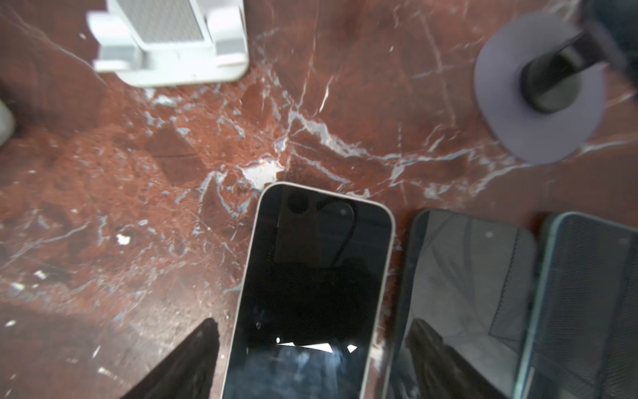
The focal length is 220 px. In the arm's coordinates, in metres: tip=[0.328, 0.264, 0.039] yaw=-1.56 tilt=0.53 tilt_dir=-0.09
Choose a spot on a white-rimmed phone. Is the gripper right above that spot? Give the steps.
White-rimmed phone: pixel (310, 293)
Where the gripper would land: (310, 308)
Error right in the image ≈ -0.001 m
Error up in the image ≈ 0.008 m
Image right, in the arm's axes = (cos(yaw), sin(yaw)) = (cos(-1.56), sin(-1.56)) = (0.011, -1.000)
Image up, in the arm's axes = (-sin(yaw), cos(yaw)) = (1.000, 0.011)
Move = error right · image right + error up · image up = -0.001 · (0.011, -1.000) + 0.008 · (1.000, 0.011) = (0.008, 0.001) m
New position = tip + move = (0.328, 0.264) + (0.008, 0.001) = (0.336, 0.265) m
Distance to move = √(0.008² + 0.001²) = 0.008 m
Lined up (within 0.02 m)? 0.008 < 0.02, so yes
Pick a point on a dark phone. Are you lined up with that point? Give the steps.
Dark phone: pixel (463, 303)
Where the gripper would land: (310, 308)
Error right in the image ≈ 0.083 m
Error up in the image ≈ 0.001 m
Image right, in the arm's axes = (cos(yaw), sin(yaw)) = (cos(-1.56), sin(-1.56)) = (0.011, -1.000)
Image up, in the arm's axes = (-sin(yaw), cos(yaw)) = (1.000, 0.011)
Move = error right · image right + error up · image up = 0.083 · (0.011, -1.000) + 0.001 · (1.000, 0.011) = (0.002, -0.083) m
New position = tip + move = (0.328, 0.264) + (0.002, -0.083) = (0.330, 0.181) m
Distance to move = √(0.002² + (-0.083)²) = 0.083 m
Lined up (within 0.02 m)? 0.083 ≥ 0.02, so no
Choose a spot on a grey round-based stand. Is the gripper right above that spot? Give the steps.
Grey round-based stand: pixel (500, 114)
Where the gripper would land: (310, 308)
Error right in the image ≈ 0.112 m
Error up in the image ≈ 0.102 m
Image right, in the arm's axes = (cos(yaw), sin(yaw)) = (cos(-1.56), sin(-1.56)) = (0.011, -1.000)
Image up, in the arm's axes = (-sin(yaw), cos(yaw)) = (1.000, 0.011)
Move = error right · image right + error up · image up = 0.112 · (0.011, -1.000) + 0.102 · (1.000, 0.011) = (0.103, -0.111) m
New position = tip + move = (0.328, 0.264) + (0.103, -0.111) = (0.431, 0.153) m
Distance to move = √(0.103² + (-0.111)²) = 0.151 m
Lined up (within 0.02 m)? 0.151 ≥ 0.02, so no
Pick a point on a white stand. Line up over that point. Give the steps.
White stand: pixel (172, 45)
Where the gripper would land: (310, 308)
Error right in the image ≈ -0.068 m
Error up in the image ≈ 0.121 m
Image right, in the arm's axes = (cos(yaw), sin(yaw)) = (cos(-1.56), sin(-1.56)) = (0.011, -1.000)
Image up, in the arm's axes = (-sin(yaw), cos(yaw)) = (1.000, 0.011)
Move = error right · image right + error up · image up = -0.068 · (0.011, -1.000) + 0.121 · (1.000, 0.011) = (0.120, 0.069) m
New position = tip + move = (0.328, 0.264) + (0.120, 0.069) = (0.448, 0.333) m
Distance to move = √(0.120² + 0.069²) = 0.138 m
Lined up before the move (within 0.02 m)? 0.138 ≥ 0.02, so no
